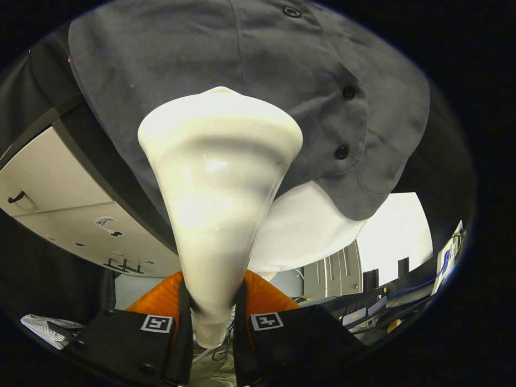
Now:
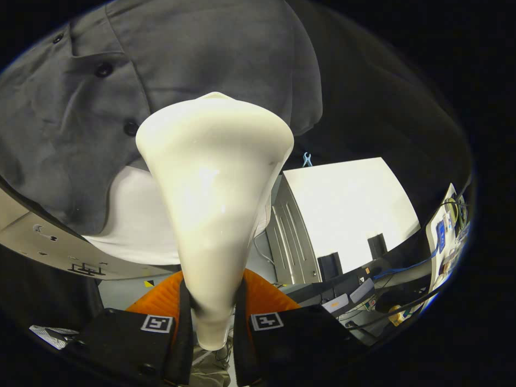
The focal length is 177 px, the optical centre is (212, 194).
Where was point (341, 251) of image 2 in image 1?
[380, 268]
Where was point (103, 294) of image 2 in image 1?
[119, 288]
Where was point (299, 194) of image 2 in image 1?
hidden
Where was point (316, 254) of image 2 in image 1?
[362, 269]
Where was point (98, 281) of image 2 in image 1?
[117, 275]
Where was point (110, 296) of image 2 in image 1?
[125, 292]
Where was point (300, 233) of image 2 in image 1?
[349, 251]
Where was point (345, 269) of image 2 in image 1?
[379, 285]
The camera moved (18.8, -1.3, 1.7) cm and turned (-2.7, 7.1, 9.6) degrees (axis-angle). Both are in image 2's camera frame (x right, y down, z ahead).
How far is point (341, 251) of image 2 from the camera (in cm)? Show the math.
Match in image 1: (380, 268)
Lens distortion: too large to triangulate
Depth by eye ≈ 41.1 cm
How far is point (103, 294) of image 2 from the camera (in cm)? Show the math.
Match in image 1: (119, 288)
Lens distortion: too large to triangulate
Depth by eye ≈ 104.9 cm
